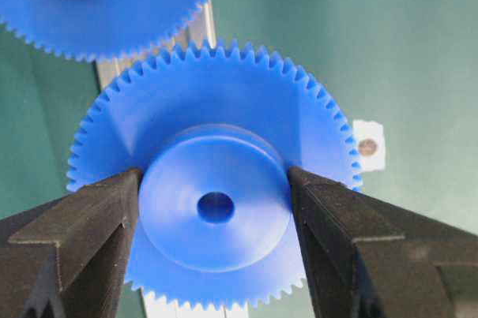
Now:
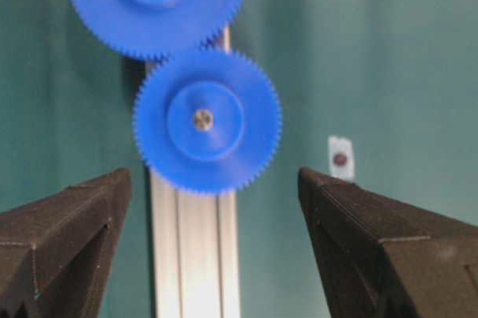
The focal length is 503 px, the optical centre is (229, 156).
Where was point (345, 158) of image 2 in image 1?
[375, 145]
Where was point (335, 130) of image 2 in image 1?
[359, 113]
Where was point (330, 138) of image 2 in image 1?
[355, 123]
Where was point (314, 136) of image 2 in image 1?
hidden
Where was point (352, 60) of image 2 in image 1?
[386, 17]
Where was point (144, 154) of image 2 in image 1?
hidden
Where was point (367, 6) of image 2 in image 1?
out of view
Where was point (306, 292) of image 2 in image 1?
hidden
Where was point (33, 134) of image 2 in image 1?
out of view
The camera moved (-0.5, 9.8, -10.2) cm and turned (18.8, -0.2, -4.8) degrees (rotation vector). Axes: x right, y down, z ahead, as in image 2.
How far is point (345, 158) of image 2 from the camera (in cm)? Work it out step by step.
Same point in image 1: (375, 145)
Lens distortion: small
Corrected for the turn = (375, 145) rotated by (-18.8, 0.2, 4.8) degrees = (378, 328)
Parallax in y = 328 - 158 = 170 px
Pixels from centre = 328 - 156 = 172 px
Depth = (focal length · move down - pixels from centre · move ahead) / parallax = (503 · 9.8 - 172 · (-10.2)) / 170 = (4929.4 - (-1754.4)) / 170 = 6683.8 / 170 = 39.3 cm
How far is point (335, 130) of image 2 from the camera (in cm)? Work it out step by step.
Same point in image 1: (359, 113)
Lens distortion: small
Corrected for the turn = (359, 113) rotated by (-18.8, 0.2, 4.8) degrees = (361, 292)
Parallax in y = 292 - 130 = 162 px
Pixels from centre = 292 - 156 = 136 px
Depth = (focal length · move down - pixels from centre · move ahead) / parallax = (503 · 9.8 - 136 · (-10.2)) / 162 = (4929.4 - (-1387.2)) / 162 = 6316.6 / 162 = 39.0 cm
